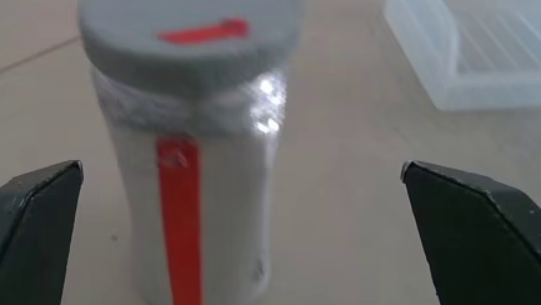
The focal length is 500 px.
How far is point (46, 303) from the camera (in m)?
0.082
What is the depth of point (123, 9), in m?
0.107
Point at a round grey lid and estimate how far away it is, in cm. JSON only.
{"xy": [188, 23], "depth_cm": 10.2}
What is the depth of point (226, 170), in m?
0.118
